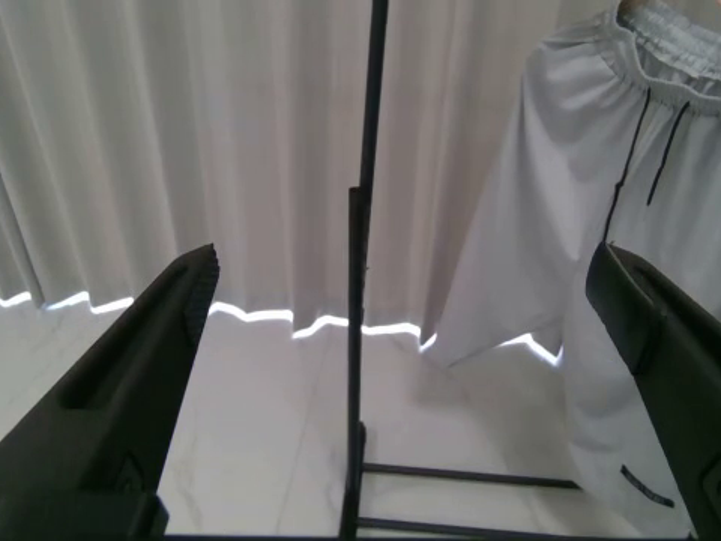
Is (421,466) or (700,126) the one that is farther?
(421,466)

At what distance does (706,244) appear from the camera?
0.617 meters

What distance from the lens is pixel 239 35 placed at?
1235 millimetres

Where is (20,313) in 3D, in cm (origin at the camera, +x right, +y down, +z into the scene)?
(-113.3, 14.3, 161.7)

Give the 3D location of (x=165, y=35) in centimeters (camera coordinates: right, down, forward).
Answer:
(-49.4, -59.8, 123.8)

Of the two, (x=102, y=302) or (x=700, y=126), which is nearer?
(x=700, y=126)

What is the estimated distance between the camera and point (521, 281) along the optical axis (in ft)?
3.034

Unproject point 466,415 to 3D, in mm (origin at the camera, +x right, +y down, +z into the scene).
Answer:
(298, 407, 1363)

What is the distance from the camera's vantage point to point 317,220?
1502 millimetres

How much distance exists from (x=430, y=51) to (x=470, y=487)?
108.3 cm

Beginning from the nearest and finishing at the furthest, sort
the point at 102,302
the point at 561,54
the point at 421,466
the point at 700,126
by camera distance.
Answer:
the point at 700,126 → the point at 561,54 → the point at 421,466 → the point at 102,302

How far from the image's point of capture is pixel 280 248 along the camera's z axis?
1.550 m

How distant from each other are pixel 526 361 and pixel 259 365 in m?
0.841

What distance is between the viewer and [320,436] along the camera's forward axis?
1.277m

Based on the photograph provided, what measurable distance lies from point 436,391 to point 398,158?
68.5 cm

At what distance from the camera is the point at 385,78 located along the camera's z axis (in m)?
1.278

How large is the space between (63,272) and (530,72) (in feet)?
5.141

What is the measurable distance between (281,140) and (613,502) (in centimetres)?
115.2

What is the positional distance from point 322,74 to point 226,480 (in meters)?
1.045

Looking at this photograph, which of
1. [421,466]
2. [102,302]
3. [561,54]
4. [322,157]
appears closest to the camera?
[561,54]

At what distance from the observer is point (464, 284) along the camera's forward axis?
100.3cm

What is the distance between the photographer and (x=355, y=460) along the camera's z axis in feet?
3.431

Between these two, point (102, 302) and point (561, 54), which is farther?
point (102, 302)
